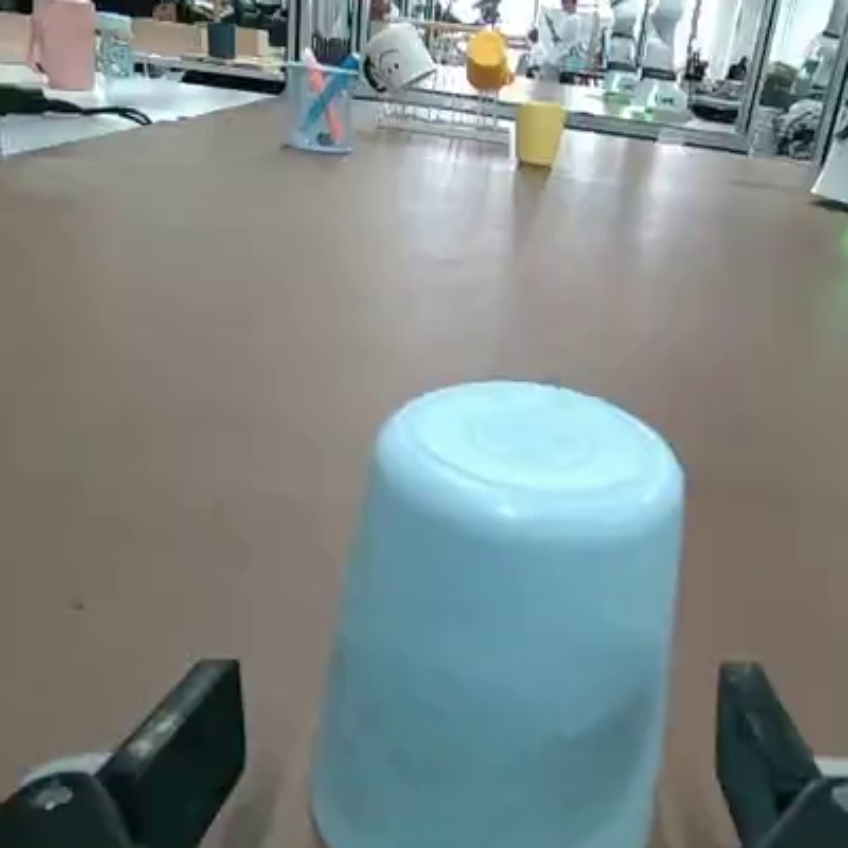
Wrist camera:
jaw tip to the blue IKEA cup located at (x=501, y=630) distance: 2.8 cm
